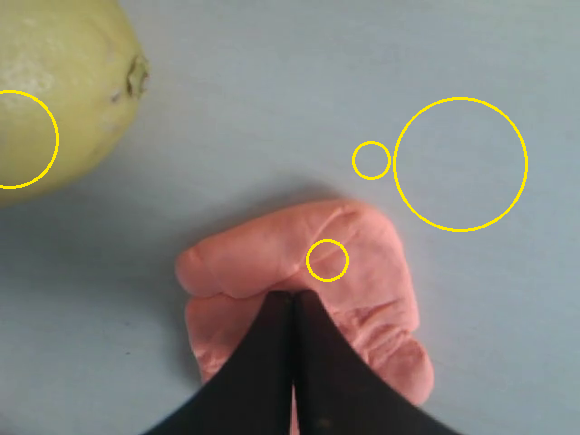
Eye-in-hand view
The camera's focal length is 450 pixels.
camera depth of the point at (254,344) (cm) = 8.8
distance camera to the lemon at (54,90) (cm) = 9.0
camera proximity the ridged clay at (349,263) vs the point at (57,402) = ridged clay at (349,263)
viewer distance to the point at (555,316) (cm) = 13.5
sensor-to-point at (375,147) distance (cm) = 12.8
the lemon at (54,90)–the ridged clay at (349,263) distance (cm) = 8.4
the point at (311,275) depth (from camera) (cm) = 12.8
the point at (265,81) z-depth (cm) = 12.6
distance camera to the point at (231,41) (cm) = 12.4
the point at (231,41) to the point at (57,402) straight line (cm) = 14.1
